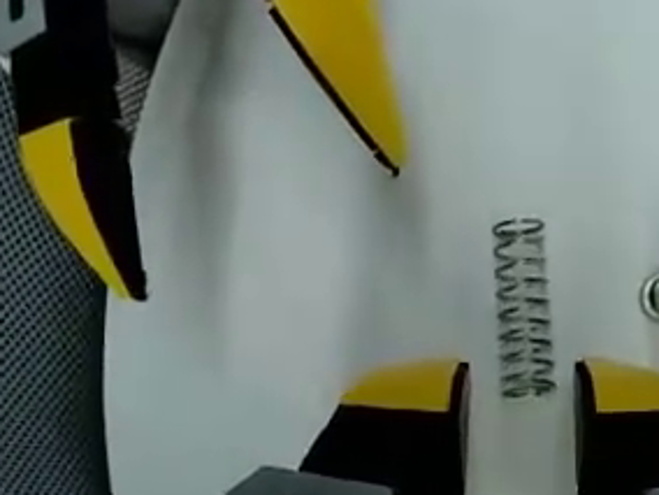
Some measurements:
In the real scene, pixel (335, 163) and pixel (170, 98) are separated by 8.8cm, point to point.
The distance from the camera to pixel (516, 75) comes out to 14.8cm.
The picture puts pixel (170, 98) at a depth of 20.1cm.
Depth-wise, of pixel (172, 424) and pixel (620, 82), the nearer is pixel (620, 82).
